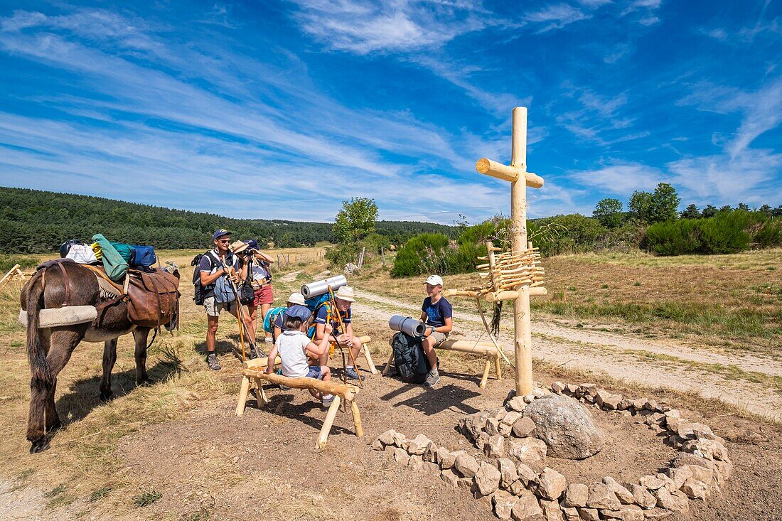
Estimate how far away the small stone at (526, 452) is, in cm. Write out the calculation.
Endpoints: (507, 450), (547, 450)
True span ≈ 38.9 cm
Span in the image = 547 − 507 = 40 px
Focal length ≈ 400 px
Depth = focal length × true span ÷ span in the image = 400 × 38.9 ÷ 40 = 389.0 cm
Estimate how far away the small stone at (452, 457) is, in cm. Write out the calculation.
Endpoints: (458, 450), (441, 469)
True span ≈ 24.1 cm
Span in the image = √((458 − 441)² + (469 − 450)²) = 25 px
Depth = focal length × true span ÷ span in the image = 400 × 24.1 ÷ 25 = 385.6 cm
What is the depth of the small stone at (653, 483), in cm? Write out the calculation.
Endpoints: (641, 477), (662, 487)
True span ≈ 18.9 cm
Span in the image = √((662 − 641)² + (487 − 477)²) = 23 px
Depth = focal length × true span ÷ span in the image = 400 × 18.9 ÷ 23 = 328.7 cm
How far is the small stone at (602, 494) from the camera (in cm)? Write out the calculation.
Endpoints: (586, 504), (621, 504)
True span ≈ 26.6 cm
Span in the image = 621 − 586 = 35 px
Depth = focal length × true span ÷ span in the image = 400 × 26.6 ÷ 35 = 304.0 cm
